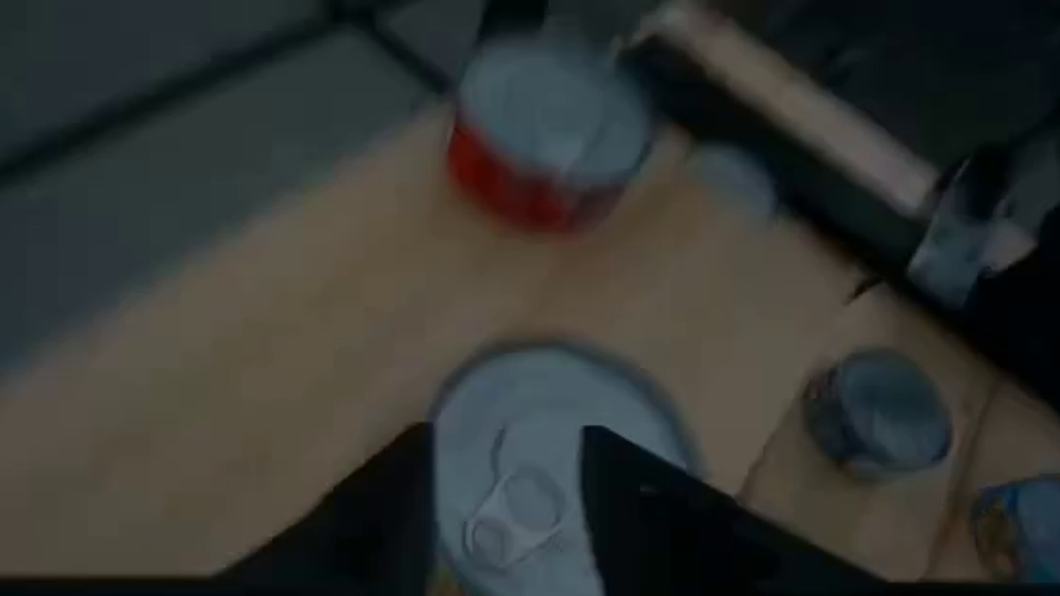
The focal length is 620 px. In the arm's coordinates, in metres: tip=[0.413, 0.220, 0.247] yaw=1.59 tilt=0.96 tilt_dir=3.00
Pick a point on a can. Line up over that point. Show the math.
Can: pixel (553, 127)
Spot straight below the gripper: (449, 553)
Gap right in the image: about 0.037 m
Gap up in the image: about 0.162 m
Image right, in the arm's axes = (cos(yaw), sin(yaw)) = (cos(1.59), sin(1.59)) = (-0.019, 1.000)
Image up, in the arm's axes = (-sin(yaw), cos(yaw)) = (-1.000, -0.019)
Move = gap right * image right + gap up * image up = 0.037 * (-0.019, 1.000) + 0.162 * (-1.000, -0.019) = (-0.163, 0.034) m
Target = tip + move = (0.413, 0.220) + (-0.163, 0.034) = (0.250, 0.254) m
Length of the move = sqrt((-0.163)^2 + 0.034^2) = 0.167 m
Lined up already (within 0.02 m)? 0.167 >= 0.02, so no
